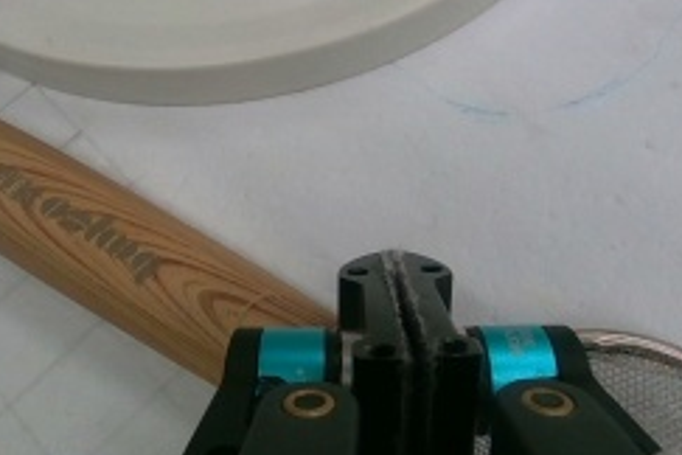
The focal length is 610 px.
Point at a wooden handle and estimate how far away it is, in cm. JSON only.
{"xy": [68, 245], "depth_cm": 11.5}
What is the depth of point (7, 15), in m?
0.14
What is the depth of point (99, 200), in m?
0.12
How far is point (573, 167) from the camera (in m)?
0.12
